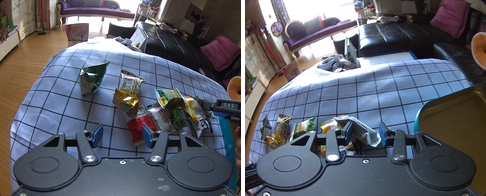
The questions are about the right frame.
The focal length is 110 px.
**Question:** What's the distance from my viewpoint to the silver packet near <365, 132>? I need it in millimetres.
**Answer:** 147 mm

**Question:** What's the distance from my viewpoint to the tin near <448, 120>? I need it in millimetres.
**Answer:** 157 mm

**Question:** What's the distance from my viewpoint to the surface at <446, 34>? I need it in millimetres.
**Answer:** 904 mm

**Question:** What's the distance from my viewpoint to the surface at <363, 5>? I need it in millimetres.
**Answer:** 1515 mm

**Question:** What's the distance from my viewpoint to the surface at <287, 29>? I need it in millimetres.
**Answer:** 1676 mm

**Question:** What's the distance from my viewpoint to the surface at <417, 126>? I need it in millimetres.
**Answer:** 142 mm

